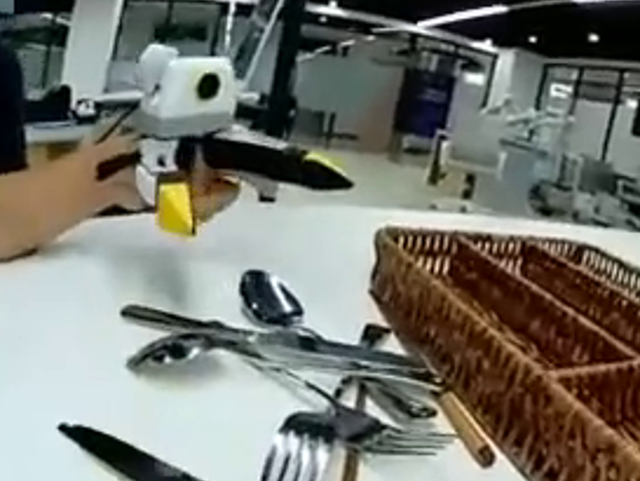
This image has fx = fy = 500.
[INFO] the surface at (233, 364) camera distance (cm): 30
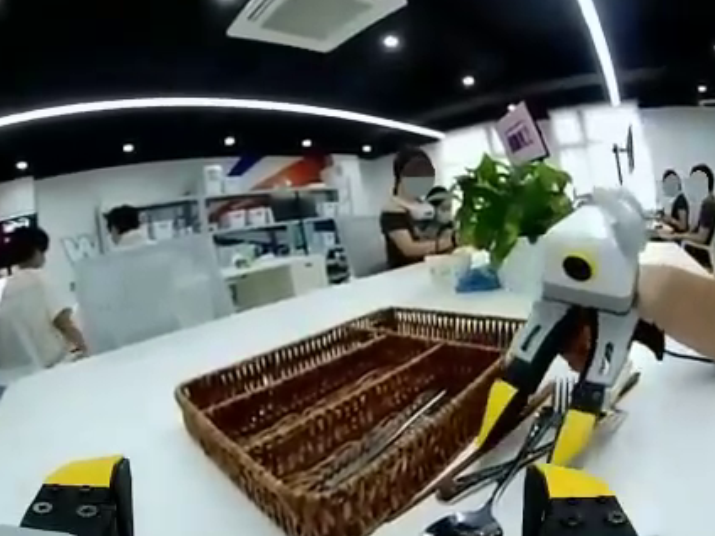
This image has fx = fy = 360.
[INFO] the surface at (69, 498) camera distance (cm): 5
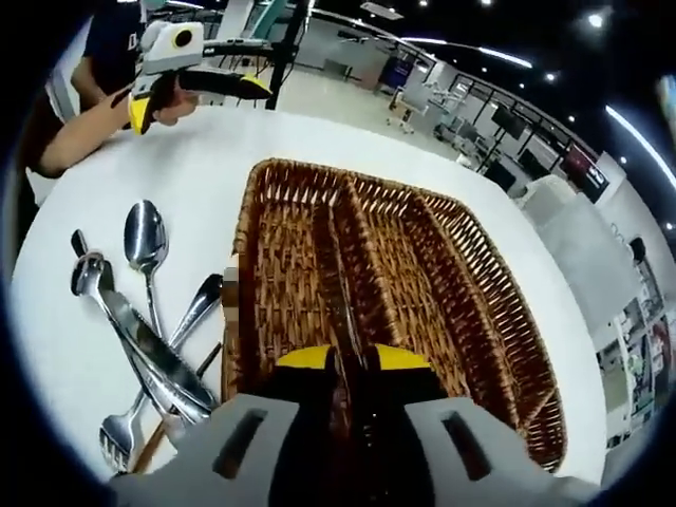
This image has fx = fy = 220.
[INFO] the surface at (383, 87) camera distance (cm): 441
